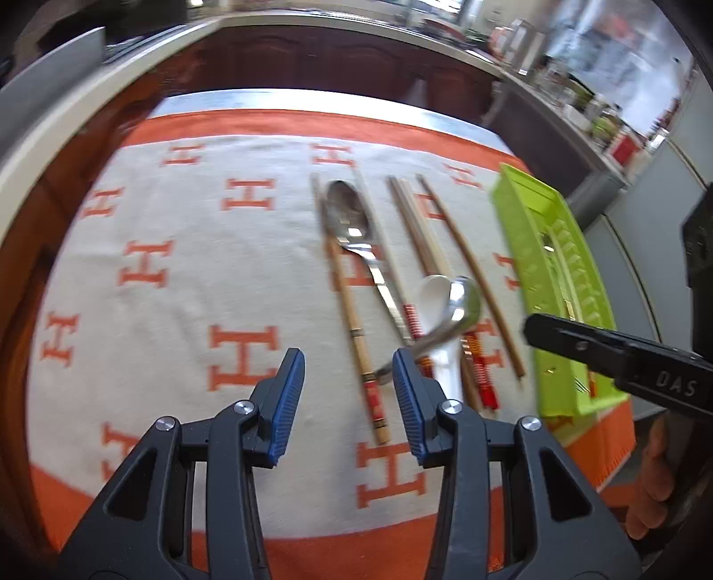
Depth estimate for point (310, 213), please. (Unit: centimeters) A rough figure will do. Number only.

23

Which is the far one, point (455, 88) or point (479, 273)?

point (455, 88)

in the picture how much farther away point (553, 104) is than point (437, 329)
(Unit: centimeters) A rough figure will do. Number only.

46

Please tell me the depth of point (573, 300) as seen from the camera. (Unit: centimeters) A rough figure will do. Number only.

25

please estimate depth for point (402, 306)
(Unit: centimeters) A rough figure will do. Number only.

20

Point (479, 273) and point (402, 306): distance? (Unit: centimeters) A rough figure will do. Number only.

9

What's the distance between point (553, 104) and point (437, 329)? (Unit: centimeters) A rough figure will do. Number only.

108

